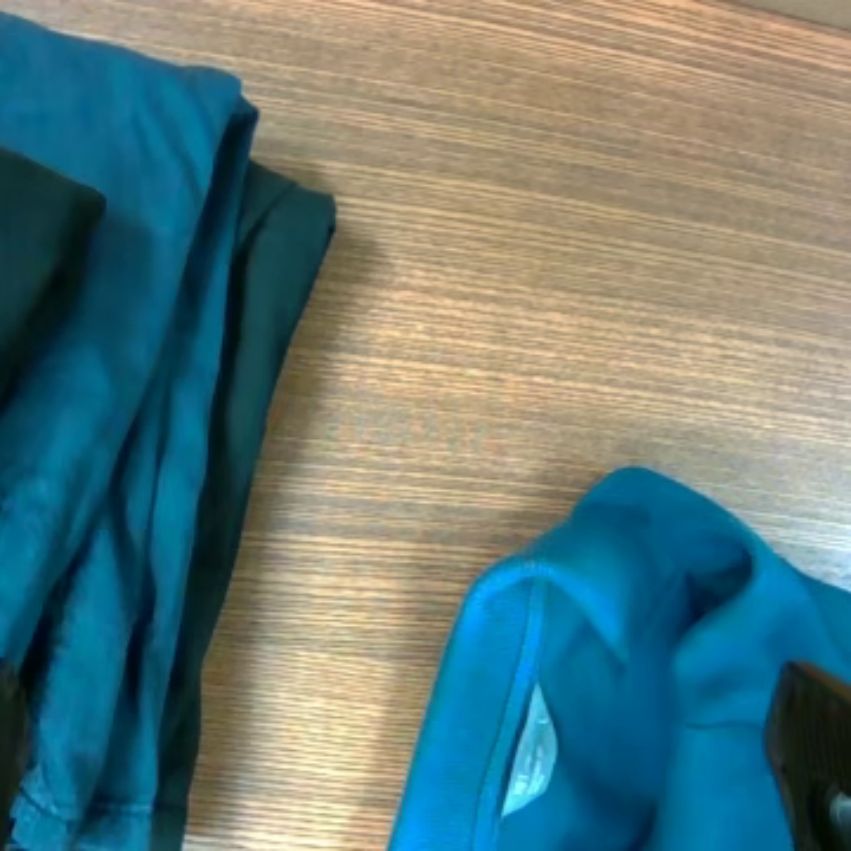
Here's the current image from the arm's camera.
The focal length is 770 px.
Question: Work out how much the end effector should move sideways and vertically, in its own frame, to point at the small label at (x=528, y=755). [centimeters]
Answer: 4.3 centimeters right, 14.2 centimeters down

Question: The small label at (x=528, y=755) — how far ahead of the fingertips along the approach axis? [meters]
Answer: 0.114 meters

